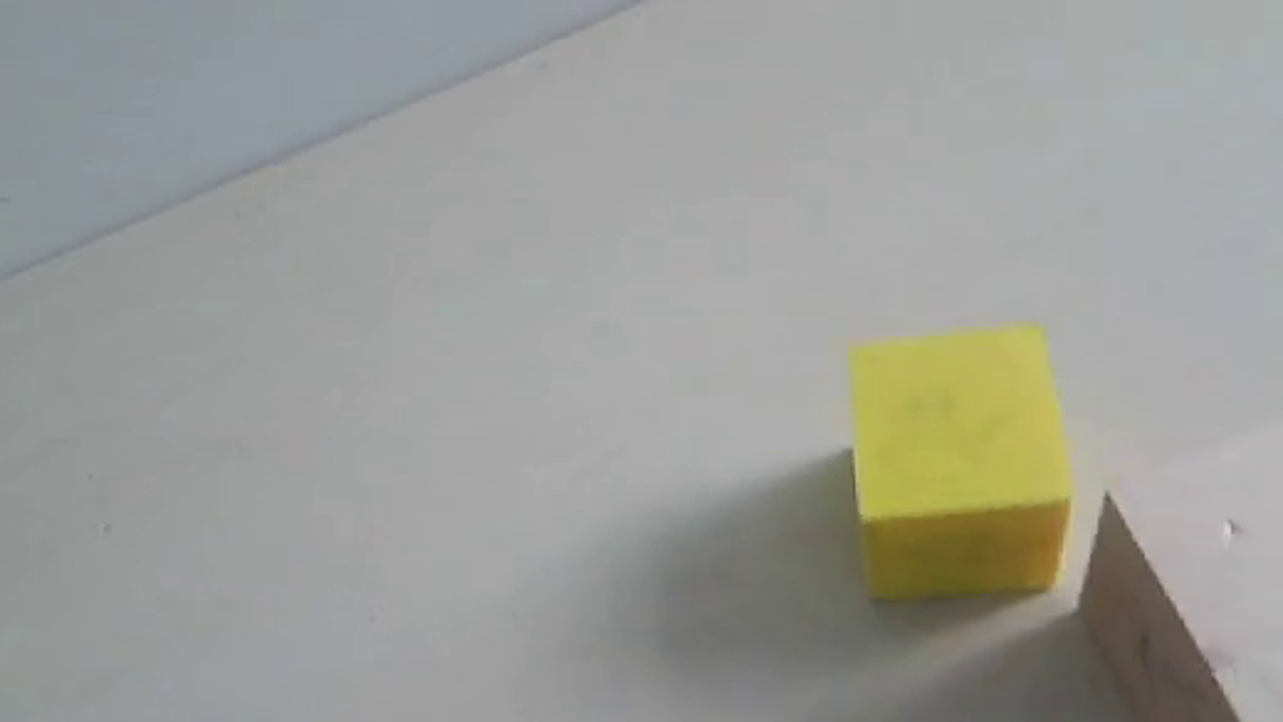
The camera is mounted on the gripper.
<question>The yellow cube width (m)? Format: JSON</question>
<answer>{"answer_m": 0.059}</answer>
